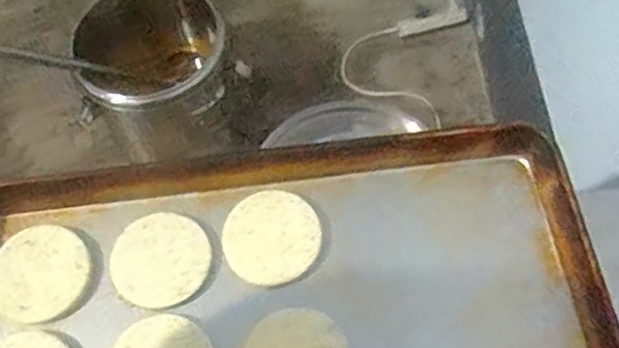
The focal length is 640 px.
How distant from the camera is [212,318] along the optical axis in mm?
619

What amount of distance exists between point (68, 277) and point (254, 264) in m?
0.19

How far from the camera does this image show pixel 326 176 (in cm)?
67.9

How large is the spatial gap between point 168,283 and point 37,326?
12.9 centimetres

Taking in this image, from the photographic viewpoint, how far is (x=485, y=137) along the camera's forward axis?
65.0 cm

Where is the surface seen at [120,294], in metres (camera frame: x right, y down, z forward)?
(-0.187, 0.119, 0.631)

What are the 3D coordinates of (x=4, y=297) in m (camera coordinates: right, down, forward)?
(-0.295, 0.120, 0.618)

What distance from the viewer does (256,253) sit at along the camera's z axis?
63.8 cm

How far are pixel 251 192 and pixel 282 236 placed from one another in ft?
0.20

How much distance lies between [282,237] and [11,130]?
0.29 m

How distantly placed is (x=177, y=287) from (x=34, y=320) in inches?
5.47

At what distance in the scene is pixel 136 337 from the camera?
2.019 feet

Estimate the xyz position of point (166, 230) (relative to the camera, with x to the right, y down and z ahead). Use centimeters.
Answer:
(-14.6, 5.8, 65.0)

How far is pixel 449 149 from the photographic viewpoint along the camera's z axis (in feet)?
2.17

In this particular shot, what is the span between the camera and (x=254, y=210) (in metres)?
0.66

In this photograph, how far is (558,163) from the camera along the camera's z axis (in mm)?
634

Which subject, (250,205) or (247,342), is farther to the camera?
(250,205)

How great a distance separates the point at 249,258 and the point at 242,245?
1.7cm

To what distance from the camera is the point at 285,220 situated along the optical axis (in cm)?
65.1
